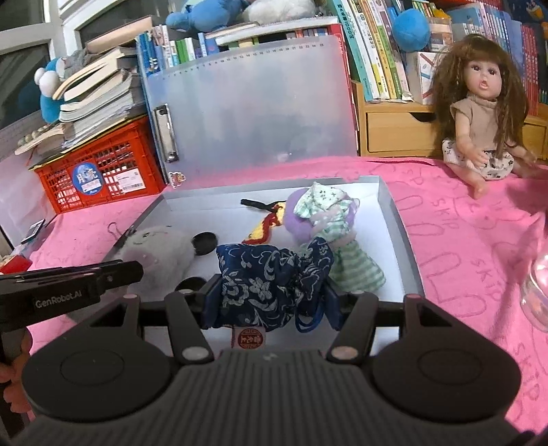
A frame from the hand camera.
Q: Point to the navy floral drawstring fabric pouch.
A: (270, 278)
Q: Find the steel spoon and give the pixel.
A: not in the image
